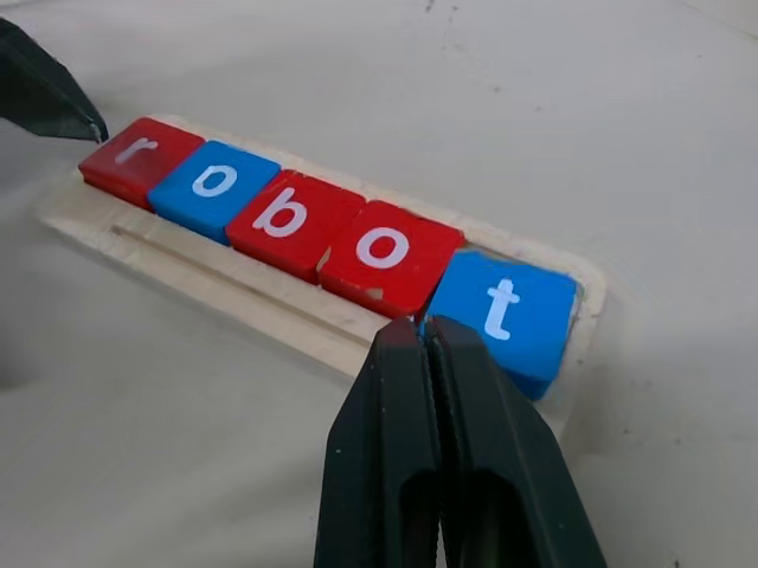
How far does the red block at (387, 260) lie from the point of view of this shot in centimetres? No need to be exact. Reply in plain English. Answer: Looking through the camera, the red block at (387, 260) is about 13 centimeters away.
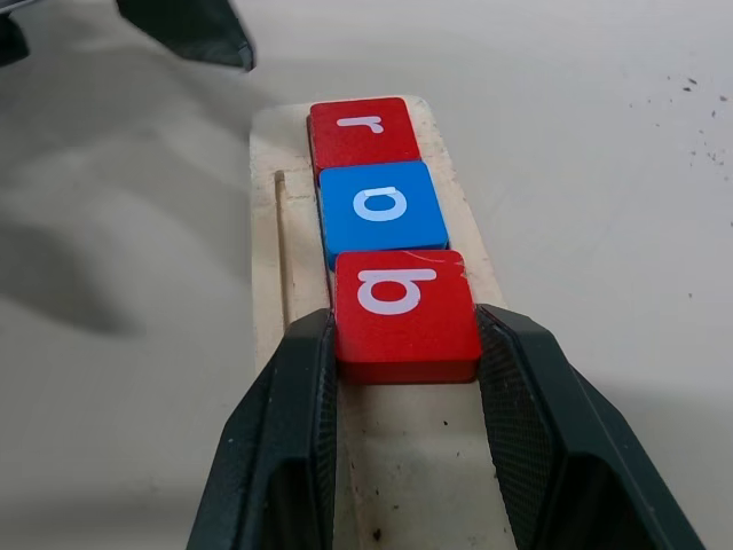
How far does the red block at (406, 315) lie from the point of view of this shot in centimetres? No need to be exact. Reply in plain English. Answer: Looking through the camera, the red block at (406, 315) is about 9 centimeters away.
